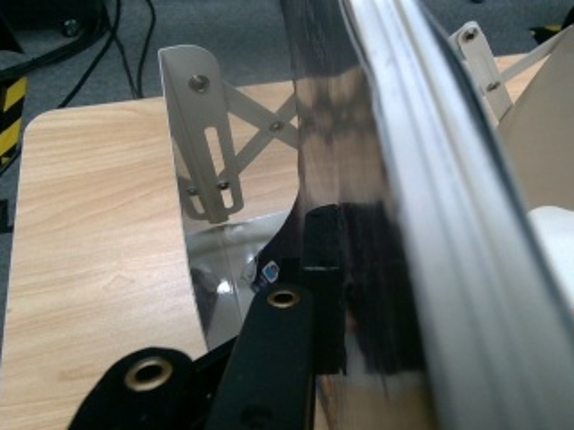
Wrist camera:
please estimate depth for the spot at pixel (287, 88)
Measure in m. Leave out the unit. 0.383
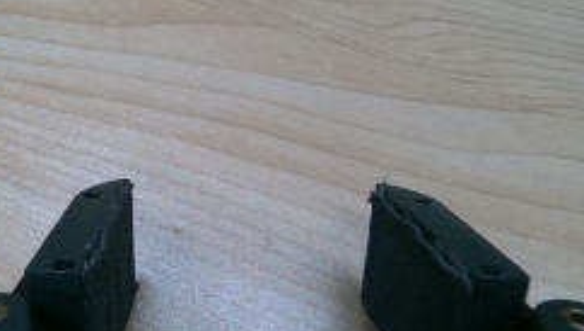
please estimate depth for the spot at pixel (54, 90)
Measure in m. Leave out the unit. 0.136
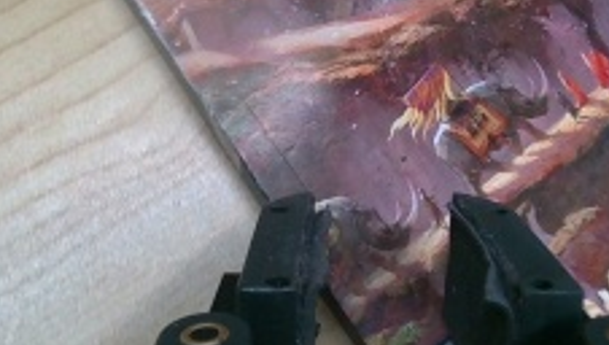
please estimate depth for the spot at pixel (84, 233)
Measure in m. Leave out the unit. 0.108
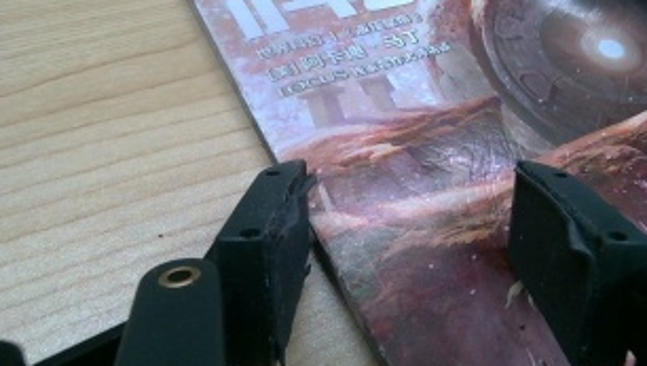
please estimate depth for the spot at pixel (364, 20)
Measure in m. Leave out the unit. 0.155
